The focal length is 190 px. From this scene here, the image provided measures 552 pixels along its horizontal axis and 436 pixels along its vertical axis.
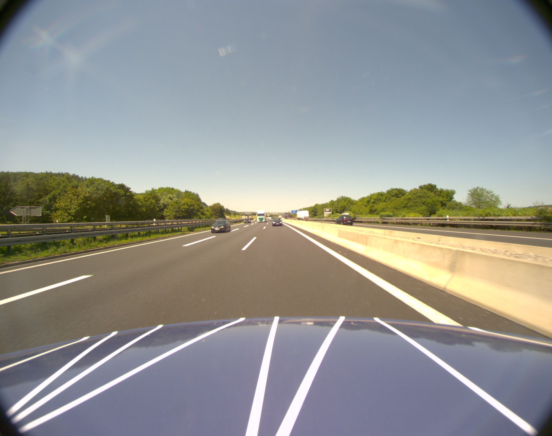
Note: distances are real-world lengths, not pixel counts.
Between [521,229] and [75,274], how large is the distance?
91.3 feet

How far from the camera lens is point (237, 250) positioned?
10112 millimetres

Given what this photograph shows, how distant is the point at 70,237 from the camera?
1042 cm

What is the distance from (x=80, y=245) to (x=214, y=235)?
390 inches

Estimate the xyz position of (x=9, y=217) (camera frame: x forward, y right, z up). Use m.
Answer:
(73.59, -101.72, 0.94)

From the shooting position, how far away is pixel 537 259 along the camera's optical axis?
432 centimetres

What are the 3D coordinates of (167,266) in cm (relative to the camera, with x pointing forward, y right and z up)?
(715, -404, -170)

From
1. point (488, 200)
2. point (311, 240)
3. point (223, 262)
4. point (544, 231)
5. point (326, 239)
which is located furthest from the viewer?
point (488, 200)

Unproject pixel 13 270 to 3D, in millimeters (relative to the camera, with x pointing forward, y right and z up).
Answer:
(7640, -10392, -1974)

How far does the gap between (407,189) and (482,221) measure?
65708mm

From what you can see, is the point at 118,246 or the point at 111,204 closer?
the point at 118,246

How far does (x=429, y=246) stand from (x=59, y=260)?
51.8 feet

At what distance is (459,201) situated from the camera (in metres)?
59.7

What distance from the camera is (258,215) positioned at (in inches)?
2560

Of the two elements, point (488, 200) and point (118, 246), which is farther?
point (488, 200)

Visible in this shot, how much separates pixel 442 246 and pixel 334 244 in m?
4.78

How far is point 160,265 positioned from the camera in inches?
289

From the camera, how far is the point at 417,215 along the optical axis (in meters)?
27.2

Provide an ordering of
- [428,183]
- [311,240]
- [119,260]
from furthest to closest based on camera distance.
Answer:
[428,183] > [311,240] > [119,260]

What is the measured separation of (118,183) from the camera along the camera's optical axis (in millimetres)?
41261

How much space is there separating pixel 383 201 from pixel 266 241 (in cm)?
8049

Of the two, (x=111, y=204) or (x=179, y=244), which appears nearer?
(x=179, y=244)

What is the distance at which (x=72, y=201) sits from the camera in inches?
1364
